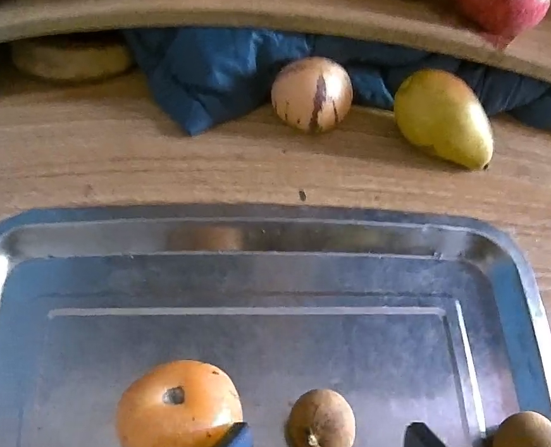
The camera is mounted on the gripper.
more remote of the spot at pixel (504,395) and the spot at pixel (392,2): The spot at pixel (392,2)
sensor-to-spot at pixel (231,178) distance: 0.268m
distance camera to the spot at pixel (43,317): 0.207m
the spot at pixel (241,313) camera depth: 0.216m
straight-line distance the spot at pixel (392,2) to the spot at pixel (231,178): 0.162m
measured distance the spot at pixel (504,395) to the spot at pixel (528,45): 0.240m
